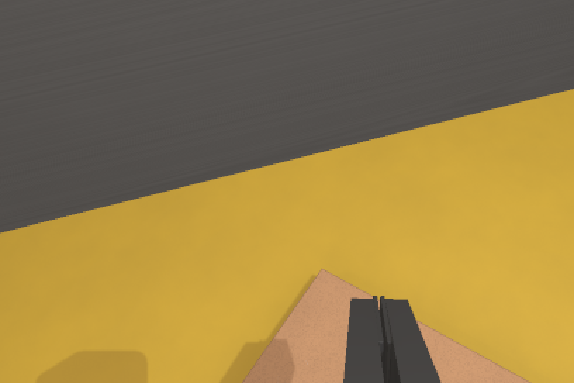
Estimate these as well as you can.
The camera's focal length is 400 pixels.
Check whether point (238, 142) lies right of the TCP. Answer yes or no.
No
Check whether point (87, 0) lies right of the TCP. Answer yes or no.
No
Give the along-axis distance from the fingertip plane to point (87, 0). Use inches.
About 7.0 in, forward only.
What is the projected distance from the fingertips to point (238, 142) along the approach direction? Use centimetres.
That'd be 27.2 cm.
